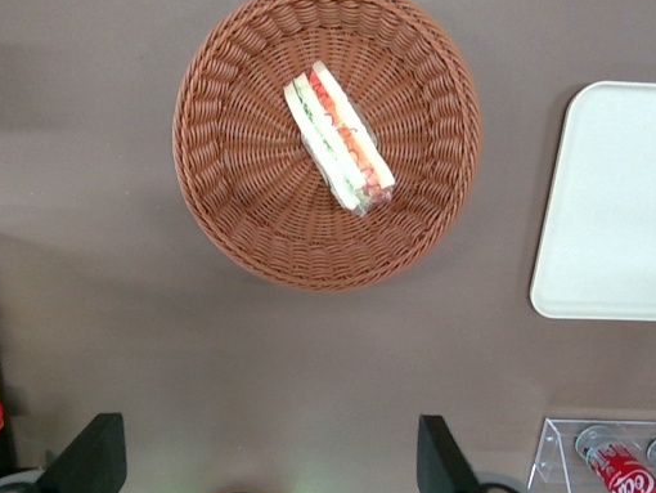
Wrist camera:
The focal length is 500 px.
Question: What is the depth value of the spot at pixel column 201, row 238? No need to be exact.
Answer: 56cm

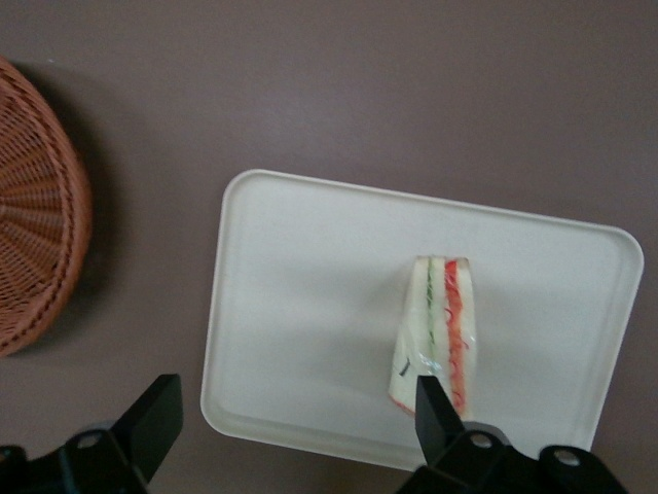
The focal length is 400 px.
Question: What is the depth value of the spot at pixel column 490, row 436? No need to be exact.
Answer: 10cm

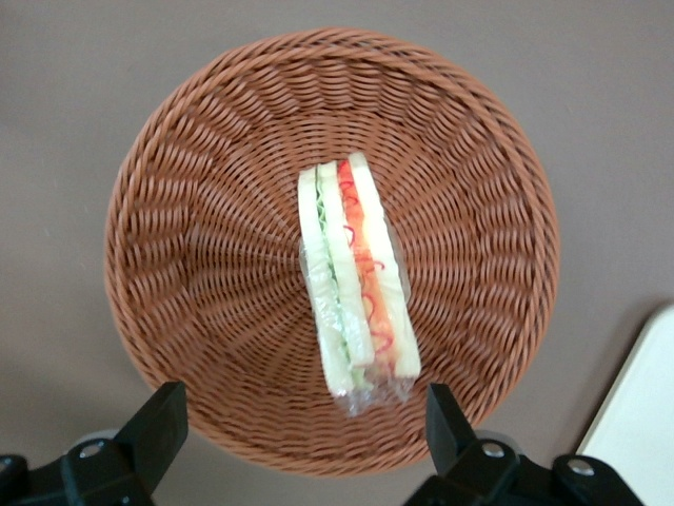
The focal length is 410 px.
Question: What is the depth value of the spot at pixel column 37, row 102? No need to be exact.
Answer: 30cm

